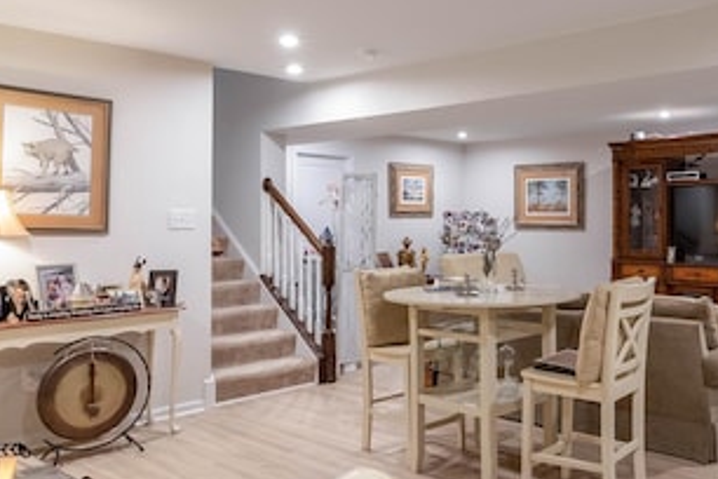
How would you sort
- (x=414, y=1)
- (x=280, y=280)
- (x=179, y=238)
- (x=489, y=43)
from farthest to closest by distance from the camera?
(x=280, y=280)
(x=179, y=238)
(x=489, y=43)
(x=414, y=1)

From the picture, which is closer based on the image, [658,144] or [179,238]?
[179,238]

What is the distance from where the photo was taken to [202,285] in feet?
17.5

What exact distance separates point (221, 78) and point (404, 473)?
431 cm

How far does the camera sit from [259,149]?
6482 mm

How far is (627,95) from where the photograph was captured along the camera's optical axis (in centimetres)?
435

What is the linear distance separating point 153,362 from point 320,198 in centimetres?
301

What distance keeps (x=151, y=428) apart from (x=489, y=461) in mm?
2468

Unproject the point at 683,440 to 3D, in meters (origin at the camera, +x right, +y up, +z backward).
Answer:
(1.83, -1.13, -3.75)

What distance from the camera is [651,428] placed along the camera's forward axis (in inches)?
154

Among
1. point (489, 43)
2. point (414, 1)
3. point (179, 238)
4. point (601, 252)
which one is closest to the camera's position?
point (414, 1)

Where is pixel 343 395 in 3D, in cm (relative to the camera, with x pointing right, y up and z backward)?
(-9, -122, -563)

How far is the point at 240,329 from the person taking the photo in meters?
6.09

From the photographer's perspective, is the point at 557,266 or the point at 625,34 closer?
the point at 625,34

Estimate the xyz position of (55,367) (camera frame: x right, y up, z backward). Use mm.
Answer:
(-1662, -712, -4262)

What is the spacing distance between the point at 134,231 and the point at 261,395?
1.59m

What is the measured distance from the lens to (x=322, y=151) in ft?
24.6

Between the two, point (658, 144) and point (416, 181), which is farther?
point (416, 181)

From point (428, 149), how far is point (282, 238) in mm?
2867

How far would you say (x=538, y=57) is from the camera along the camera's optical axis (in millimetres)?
4284

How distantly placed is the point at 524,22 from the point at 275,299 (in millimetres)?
3447

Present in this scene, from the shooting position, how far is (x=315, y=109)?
5885 millimetres

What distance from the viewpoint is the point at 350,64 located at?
204 inches
